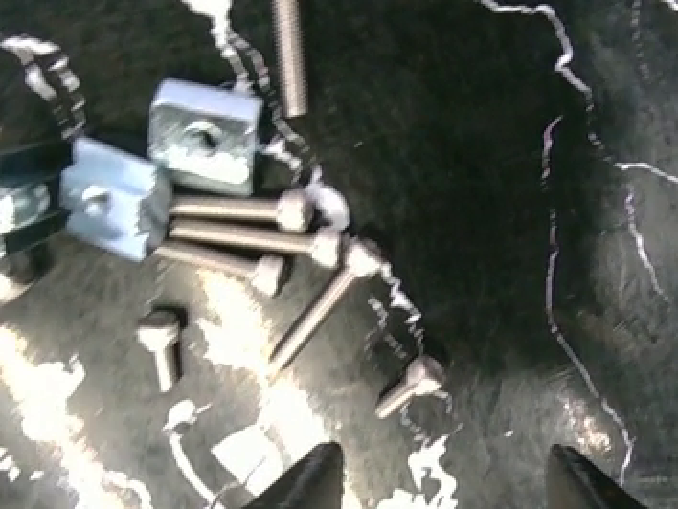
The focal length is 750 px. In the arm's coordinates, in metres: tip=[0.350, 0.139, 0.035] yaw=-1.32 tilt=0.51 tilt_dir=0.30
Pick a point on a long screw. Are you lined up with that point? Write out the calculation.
Long screw: at (322, 245)
Where the gripper would land: (447, 410)
Offset right in the image ≈ -0.025 m
Offset up in the image ≈ 0.040 m
Image right, in the arm's axes = (cos(yaw), sin(yaw)) = (cos(-1.32), sin(-1.32)) = (0.248, -0.969)
Image up, in the arm's axes = (-sin(yaw), cos(yaw)) = (0.969, 0.248)
Move = offset right * image right + offset up * image up = -0.025 * (0.248, -0.969) + 0.040 * (0.969, 0.248) = (0.033, 0.034) m
Goal = tip + move = (0.350, 0.139) + (0.033, 0.034) = (0.383, 0.173) m
Distance to move = sqrt(0.033^2 + 0.034^2) = 0.047 m
Lined up (within 0.02 m)? 0.047 >= 0.02, so no
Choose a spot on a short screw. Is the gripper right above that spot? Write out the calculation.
Short screw: at (426, 374)
Where the gripper would land: (447, 410)
Offset right in the image ≈ -0.005 m
Offset up in the image ≈ 0.009 m
Image right, in the arm's axes = (cos(yaw), sin(yaw)) = (cos(-1.32), sin(-1.32)) = (0.248, -0.969)
Image up, in the arm's axes = (-sin(yaw), cos(yaw)) = (0.969, 0.248)
Move = offset right * image right + offset up * image up = -0.005 * (0.248, -0.969) + 0.009 * (0.969, 0.248) = (0.007, 0.007) m
Goal = tip + move = (0.350, 0.139) + (0.007, 0.007) = (0.357, 0.146) m
Distance to move = sqrt(0.007^2 + 0.007^2) = 0.010 m
Lined up (within 0.02 m)? 0.010 < 0.02, so yes
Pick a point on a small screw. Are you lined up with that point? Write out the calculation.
Small screw: at (161, 326)
Where the gripper would land: (447, 410)
Offset right in the image ≈ -0.061 m
Offset up in the image ≈ 0.023 m
Image right, in the arm's axes = (cos(yaw), sin(yaw)) = (cos(-1.32), sin(-1.32)) = (0.248, -0.969)
Image up, in the arm's axes = (-sin(yaw), cos(yaw)) = (0.969, 0.248)
Move = offset right * image right + offset up * image up = -0.061 * (0.248, -0.969) + 0.023 * (0.969, 0.248) = (0.007, 0.065) m
Goal = tip + move = (0.350, 0.139) + (0.007, 0.065) = (0.357, 0.204) m
Distance to move = sqrt(0.007^2 + 0.065^2) = 0.065 m
Lined up (within 0.02 m)? 0.065 >= 0.02, so no
